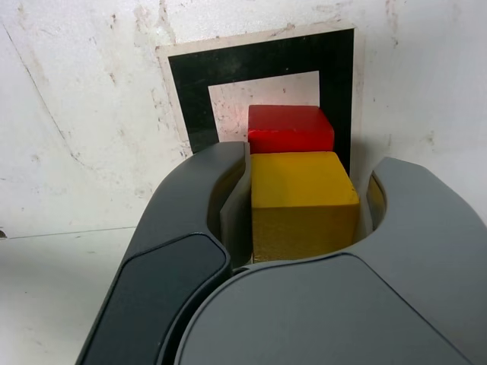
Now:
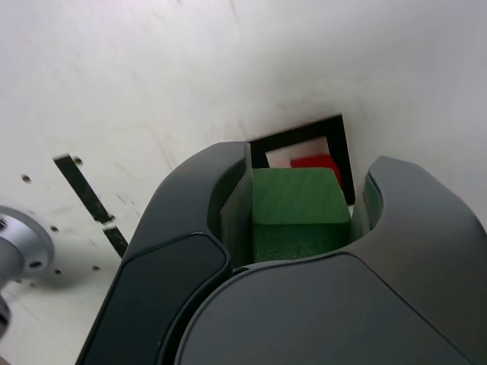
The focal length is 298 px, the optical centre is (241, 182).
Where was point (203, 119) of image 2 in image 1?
out of view
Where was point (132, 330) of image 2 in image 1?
on the gripper
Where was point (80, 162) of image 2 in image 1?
out of view
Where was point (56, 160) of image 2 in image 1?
out of view
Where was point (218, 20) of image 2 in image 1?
out of view
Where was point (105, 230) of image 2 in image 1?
out of view
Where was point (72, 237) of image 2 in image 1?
out of view
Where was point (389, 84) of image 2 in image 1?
out of view
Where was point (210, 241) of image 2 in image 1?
on the gripper
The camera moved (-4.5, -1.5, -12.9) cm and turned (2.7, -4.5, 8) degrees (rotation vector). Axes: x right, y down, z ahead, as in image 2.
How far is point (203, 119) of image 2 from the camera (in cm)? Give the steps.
Same point in image 1: out of view, so can't triangulate
Estimated depth ~ 28.3 cm
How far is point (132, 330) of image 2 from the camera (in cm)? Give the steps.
Same point in image 1: it moves with the camera, so can't triangulate
Estimated depth ~ 5.9 cm
